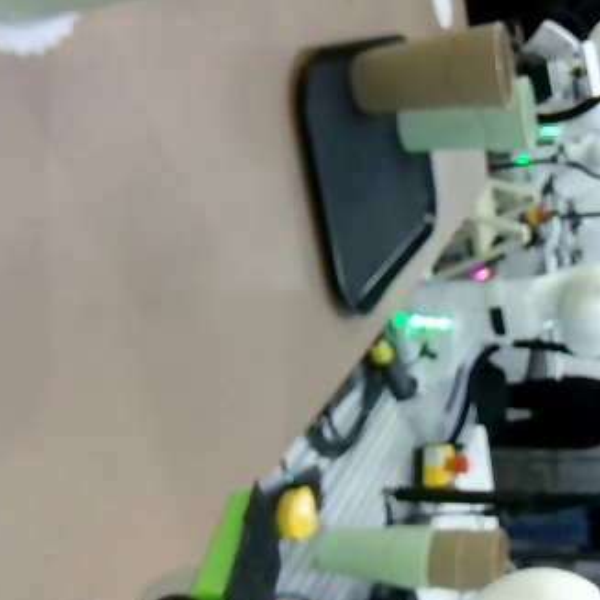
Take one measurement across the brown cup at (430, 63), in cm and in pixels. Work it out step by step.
True size ≈ 6.3 cm
Opposite edges: (426, 38), (439, 107)
Apparent size = √((439 − 426)² + (107 − 38)²) = 70 px
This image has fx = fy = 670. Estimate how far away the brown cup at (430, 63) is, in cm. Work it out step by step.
Distance = focal length × true size / apparent size = 670 × 6.3 / 70 = 60.3 cm
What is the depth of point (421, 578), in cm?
86.9
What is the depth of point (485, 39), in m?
0.54
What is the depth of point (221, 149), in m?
0.47
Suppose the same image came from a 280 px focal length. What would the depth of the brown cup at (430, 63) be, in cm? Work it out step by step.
Distance = focal length × true size / apparent size = 280 × 6.3 / 70 = 25.2 cm
